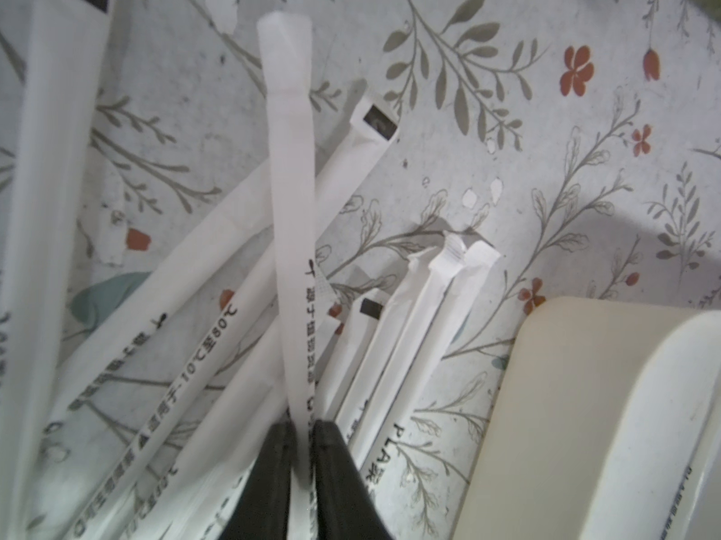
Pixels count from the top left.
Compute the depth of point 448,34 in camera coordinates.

about 3.9in

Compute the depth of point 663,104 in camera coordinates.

about 5.8in

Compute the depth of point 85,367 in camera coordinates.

about 2.7in

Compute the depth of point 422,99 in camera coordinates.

about 3.9in

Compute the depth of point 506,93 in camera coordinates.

about 4.5in

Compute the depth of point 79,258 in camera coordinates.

about 2.6in

